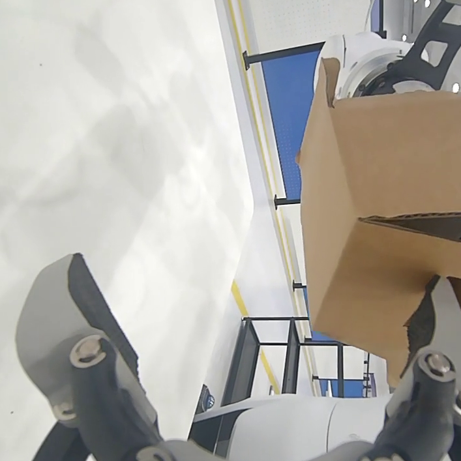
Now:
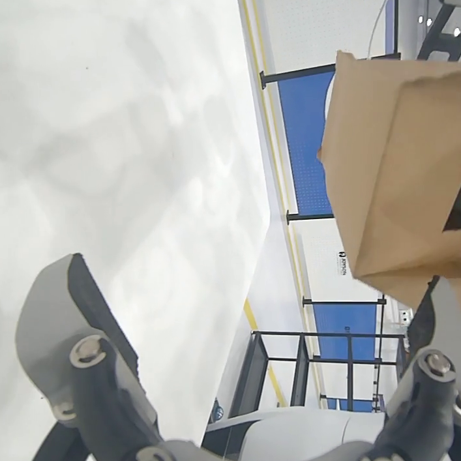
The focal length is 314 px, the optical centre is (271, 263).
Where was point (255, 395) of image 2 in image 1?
[248, 381]
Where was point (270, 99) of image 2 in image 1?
[255, 80]
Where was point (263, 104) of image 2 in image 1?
[247, 86]
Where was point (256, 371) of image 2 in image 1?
[248, 357]
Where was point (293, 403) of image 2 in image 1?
[285, 388]
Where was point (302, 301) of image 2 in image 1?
[293, 285]
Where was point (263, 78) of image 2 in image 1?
[246, 59]
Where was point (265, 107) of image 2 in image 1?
[249, 89]
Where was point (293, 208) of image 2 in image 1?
[281, 193]
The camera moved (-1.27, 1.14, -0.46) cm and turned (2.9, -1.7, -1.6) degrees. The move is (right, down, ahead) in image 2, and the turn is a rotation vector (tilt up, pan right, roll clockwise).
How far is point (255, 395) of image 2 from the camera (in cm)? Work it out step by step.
In image 1: (248, 381)
Lens distortion: small
Corrected for the turn = (248, 381) rotated by (-2.9, 1.7, 1.6) degrees = (253, 399)
Shift in y = 399 − 395 = 4 px, too small to triangulate
Estimated depth ≈ 225.7 cm
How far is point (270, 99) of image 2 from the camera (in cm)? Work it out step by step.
In image 1: (255, 80)
Lens distortion: small
Corrected for the turn = (255, 80) rotated by (-2.9, 1.7, 1.6) degrees = (269, 101)
Shift in y = 101 − 99 = 2 px, too small to triangulate
Estimated depth ≈ 290.5 cm
